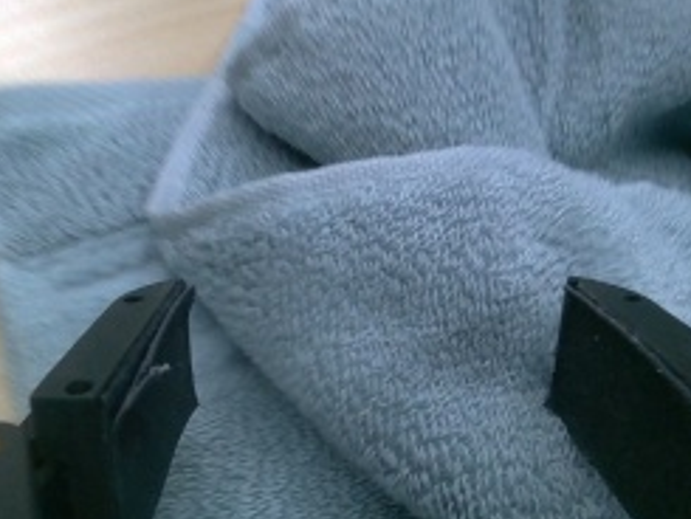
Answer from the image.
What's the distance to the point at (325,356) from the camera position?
10.2 centimetres
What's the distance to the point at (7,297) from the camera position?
13.1 centimetres
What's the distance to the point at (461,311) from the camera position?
10.3 centimetres
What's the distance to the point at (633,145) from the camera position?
19.2 centimetres
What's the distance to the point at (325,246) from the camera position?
10.4 centimetres
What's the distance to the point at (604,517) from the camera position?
9.0 centimetres
